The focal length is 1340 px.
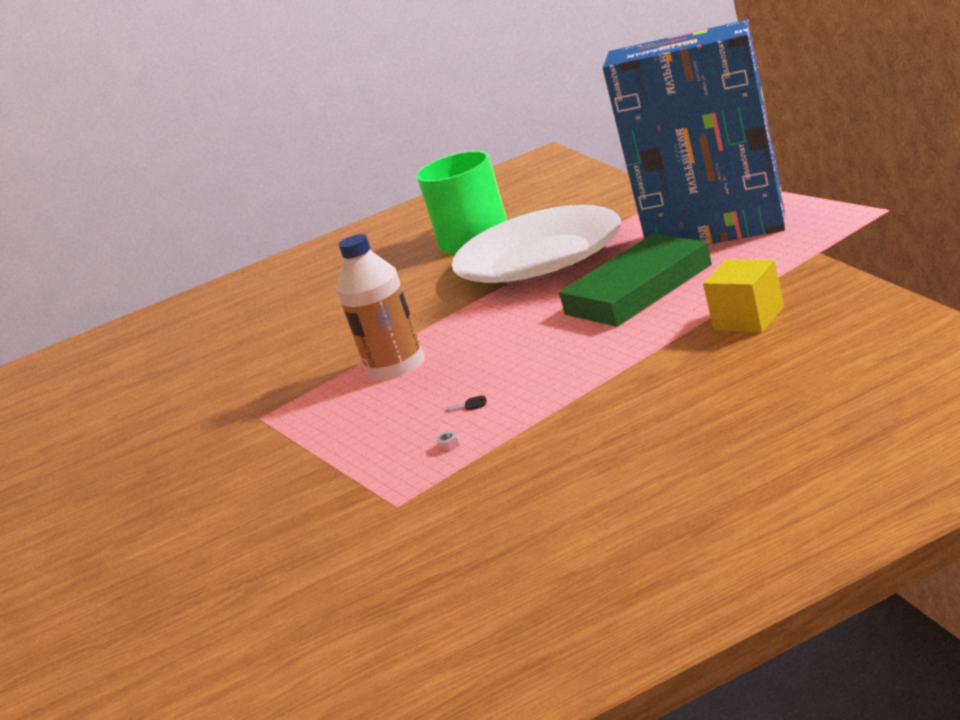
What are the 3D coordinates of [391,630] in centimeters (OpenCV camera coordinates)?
(-6.6, 20.1, 99.9)

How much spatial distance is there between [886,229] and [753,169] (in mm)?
529

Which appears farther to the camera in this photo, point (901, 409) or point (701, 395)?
point (701, 395)

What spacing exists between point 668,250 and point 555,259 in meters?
0.169

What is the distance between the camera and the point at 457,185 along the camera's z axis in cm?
160.8

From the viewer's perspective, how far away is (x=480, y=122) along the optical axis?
4225 millimetres

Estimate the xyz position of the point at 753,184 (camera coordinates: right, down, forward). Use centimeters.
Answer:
(28.9, -18.5, 141.8)

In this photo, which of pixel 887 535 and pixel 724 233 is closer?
pixel 887 535

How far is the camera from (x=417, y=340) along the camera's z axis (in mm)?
1393

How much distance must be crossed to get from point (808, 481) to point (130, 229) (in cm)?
331.5

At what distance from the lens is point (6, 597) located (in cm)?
120.5

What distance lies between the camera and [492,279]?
1518mm

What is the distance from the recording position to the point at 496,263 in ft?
5.164

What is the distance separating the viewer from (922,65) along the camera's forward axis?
1.642 meters

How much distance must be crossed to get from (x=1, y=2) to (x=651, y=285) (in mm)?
2931

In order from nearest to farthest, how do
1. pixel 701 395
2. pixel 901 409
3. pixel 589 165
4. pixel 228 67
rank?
pixel 901 409 < pixel 701 395 < pixel 589 165 < pixel 228 67

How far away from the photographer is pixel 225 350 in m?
1.582
